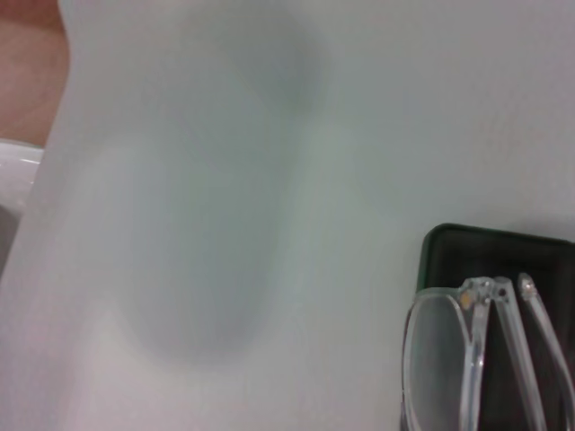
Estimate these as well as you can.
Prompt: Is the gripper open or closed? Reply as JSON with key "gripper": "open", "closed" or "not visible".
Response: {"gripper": "not visible"}

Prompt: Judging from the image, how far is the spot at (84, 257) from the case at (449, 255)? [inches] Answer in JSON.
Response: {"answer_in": 6.6}

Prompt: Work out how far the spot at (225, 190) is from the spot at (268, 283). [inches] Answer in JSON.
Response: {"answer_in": 1.9}

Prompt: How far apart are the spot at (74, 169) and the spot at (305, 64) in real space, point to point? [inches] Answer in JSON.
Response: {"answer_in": 4.9}

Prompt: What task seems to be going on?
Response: It may be putting clear glasses into a dark case or taking them out, but the photo doesn't show which.

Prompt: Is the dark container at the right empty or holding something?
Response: holding something

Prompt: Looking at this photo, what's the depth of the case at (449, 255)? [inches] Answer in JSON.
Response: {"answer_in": 9.6}

